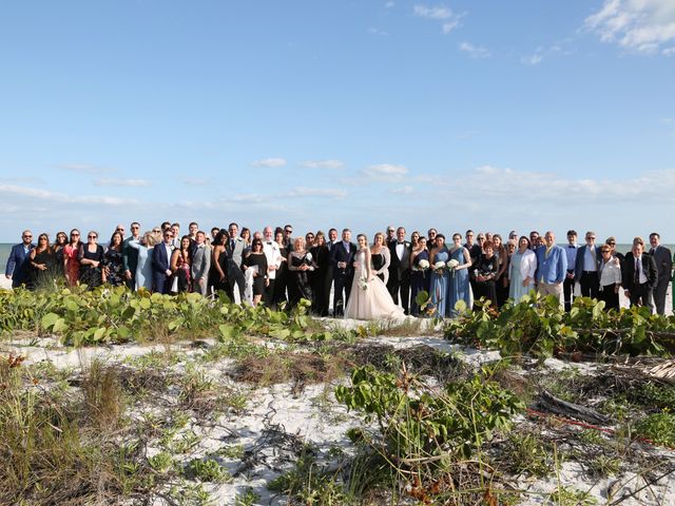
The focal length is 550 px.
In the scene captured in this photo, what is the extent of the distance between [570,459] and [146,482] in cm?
266

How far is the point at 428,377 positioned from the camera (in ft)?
16.9

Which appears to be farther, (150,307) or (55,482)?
(150,307)

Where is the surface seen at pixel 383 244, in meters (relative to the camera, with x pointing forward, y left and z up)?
(11.71, -0.97, 0.19)

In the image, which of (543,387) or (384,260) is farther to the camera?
(384,260)

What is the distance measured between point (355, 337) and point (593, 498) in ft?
12.3

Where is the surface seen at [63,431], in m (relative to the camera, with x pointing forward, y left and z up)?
(3.52, 1.74, -1.14)

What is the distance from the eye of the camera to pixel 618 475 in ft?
11.3

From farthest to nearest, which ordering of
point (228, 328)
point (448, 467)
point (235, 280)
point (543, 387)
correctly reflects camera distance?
point (235, 280)
point (228, 328)
point (543, 387)
point (448, 467)

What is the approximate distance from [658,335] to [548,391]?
1.81 meters

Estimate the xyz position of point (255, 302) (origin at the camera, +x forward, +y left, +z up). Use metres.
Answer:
(11.07, 1.63, -0.98)

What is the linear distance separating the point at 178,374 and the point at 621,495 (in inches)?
139

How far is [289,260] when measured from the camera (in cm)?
1164

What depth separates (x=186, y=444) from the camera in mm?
3740

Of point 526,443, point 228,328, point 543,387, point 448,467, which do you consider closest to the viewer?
point 448,467

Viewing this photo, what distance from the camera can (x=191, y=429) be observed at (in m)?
3.96

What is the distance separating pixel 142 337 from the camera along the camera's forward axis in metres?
6.00

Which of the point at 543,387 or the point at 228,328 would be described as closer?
the point at 543,387

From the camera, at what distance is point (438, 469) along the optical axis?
10.2 feet

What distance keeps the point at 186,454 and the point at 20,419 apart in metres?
1.12

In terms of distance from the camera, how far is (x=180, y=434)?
3.91 meters

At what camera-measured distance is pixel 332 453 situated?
11.8 ft

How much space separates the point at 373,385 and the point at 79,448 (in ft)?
6.08
